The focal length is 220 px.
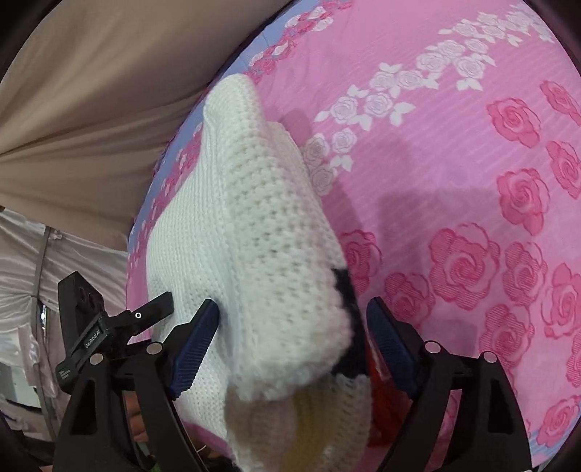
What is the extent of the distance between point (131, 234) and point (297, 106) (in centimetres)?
97.4

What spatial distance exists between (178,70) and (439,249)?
626mm

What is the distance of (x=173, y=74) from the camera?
387 millimetres

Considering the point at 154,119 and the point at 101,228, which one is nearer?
the point at 154,119

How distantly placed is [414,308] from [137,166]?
917 mm

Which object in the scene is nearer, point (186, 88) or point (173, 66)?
point (173, 66)

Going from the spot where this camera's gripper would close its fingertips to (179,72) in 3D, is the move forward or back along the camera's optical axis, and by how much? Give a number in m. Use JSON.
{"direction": "forward", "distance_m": 0.262}

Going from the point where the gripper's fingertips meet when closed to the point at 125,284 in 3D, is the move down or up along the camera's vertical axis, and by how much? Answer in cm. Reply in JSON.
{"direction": "down", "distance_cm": 16.2}

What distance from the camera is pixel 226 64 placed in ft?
1.42

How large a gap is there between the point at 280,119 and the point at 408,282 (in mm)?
199

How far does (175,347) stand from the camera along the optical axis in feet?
0.22

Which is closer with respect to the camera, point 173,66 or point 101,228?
point 173,66

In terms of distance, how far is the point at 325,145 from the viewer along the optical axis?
0.16 m

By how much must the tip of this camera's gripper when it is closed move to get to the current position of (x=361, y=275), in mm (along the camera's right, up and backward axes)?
(38, 16, 6)

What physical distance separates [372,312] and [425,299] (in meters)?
0.03

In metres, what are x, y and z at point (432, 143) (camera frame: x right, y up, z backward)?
(0.081, 0.056, -0.103)

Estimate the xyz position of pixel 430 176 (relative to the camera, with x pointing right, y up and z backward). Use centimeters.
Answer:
(7.5, 3.5, -10.3)

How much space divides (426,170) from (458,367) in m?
0.10

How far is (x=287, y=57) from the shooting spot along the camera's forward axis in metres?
0.24

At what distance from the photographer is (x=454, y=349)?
76 mm

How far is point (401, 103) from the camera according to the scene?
11.9cm

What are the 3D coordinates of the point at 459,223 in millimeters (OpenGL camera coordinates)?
(82, 8, -88)

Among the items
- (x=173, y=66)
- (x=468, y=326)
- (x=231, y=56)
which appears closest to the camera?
(x=468, y=326)

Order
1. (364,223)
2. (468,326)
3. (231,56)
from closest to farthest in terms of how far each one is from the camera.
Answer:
(468,326) → (364,223) → (231,56)

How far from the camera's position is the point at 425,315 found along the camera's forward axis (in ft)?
0.30

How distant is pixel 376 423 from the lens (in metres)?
0.09

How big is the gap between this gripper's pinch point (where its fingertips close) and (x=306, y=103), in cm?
18.0
